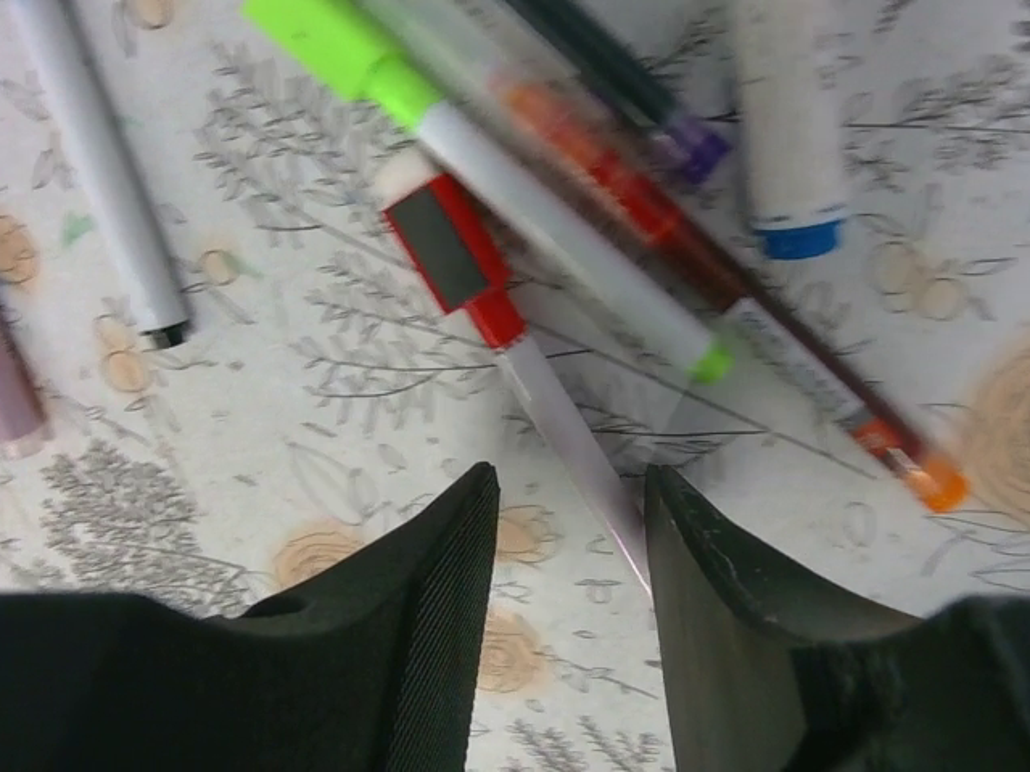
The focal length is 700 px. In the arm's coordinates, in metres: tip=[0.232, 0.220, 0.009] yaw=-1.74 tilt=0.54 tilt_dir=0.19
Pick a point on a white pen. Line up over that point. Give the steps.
White pen: at (134, 217)
Spot straight below the gripper: (571, 479)
Error right in the image ≈ -0.096 m
Error up in the image ≈ 0.054 m
Image right, in the arm's axes = (cos(yaw), sin(yaw)) = (cos(-1.74), sin(-1.74)) = (-0.168, -0.986)
Image up, in the arm's axes = (-sin(yaw), cos(yaw)) = (0.986, -0.168)
Move = error right × image right + error up × image up = -0.096 × (-0.168, -0.986) + 0.054 × (0.986, -0.168) = (0.069, 0.086) m
Target = tip + move = (0.232, 0.220) + (0.069, 0.086) = (0.301, 0.306) m
Length of the move = √(0.069² + 0.086²) = 0.110 m
Lined up already (within 0.02 m)? 0.110 ≥ 0.02, so no
